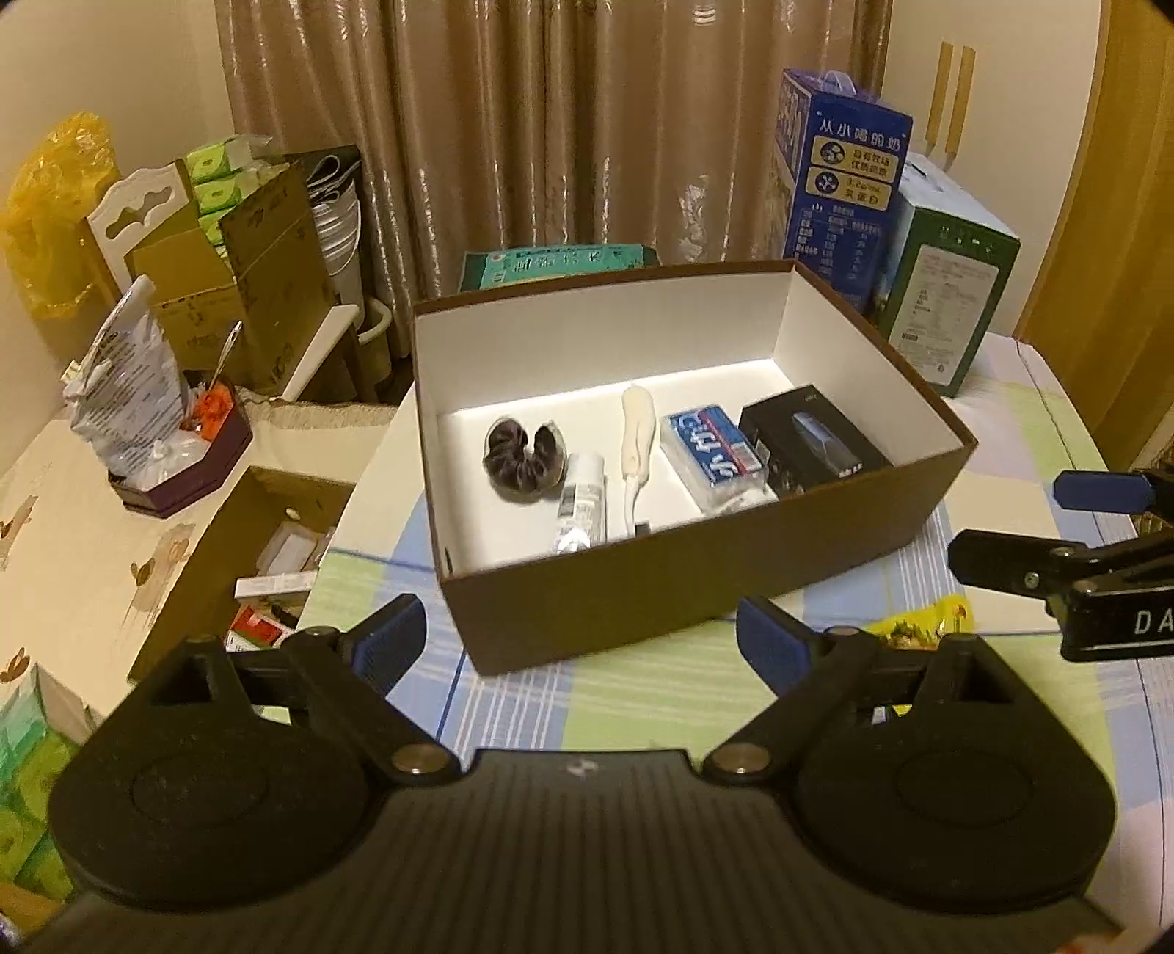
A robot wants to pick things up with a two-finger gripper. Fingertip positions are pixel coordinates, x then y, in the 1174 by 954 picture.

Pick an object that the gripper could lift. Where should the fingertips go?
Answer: [[472, 492], [572, 442]]

